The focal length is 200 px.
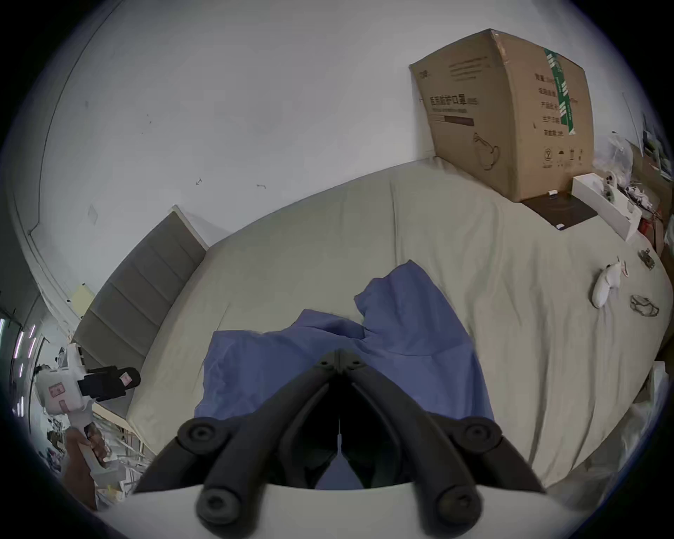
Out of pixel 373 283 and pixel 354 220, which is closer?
pixel 373 283

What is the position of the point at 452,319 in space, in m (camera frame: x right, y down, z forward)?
(0.178, 0.077, 0.268)

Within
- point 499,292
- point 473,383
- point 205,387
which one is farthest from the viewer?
point 205,387

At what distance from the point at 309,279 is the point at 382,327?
0.245m

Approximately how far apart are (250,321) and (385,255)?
1.213ft

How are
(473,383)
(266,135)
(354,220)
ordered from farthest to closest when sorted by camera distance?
(266,135) → (354,220) → (473,383)

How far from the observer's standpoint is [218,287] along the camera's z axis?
0.673m

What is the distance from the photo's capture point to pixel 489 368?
20.2 cm

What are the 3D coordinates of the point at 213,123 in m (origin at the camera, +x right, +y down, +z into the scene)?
(-0.626, -0.740, 0.700)

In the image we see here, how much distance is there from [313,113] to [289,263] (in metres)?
0.719

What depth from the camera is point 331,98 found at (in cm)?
68.8

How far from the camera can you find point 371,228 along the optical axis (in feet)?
1.805

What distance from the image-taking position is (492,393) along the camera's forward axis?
17.7 centimetres

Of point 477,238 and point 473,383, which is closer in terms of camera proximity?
point 473,383

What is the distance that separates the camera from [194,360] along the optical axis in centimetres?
43.8

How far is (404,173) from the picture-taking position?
76.9cm

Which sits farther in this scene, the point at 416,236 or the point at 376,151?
the point at 376,151

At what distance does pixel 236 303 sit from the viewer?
0.547 metres

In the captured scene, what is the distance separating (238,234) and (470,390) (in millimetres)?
1194

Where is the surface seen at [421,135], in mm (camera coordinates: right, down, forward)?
(422, -675, 795)

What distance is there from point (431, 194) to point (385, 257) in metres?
0.320

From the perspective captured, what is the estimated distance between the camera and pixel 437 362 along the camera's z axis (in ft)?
0.754

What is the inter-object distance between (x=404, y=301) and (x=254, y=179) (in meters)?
0.981
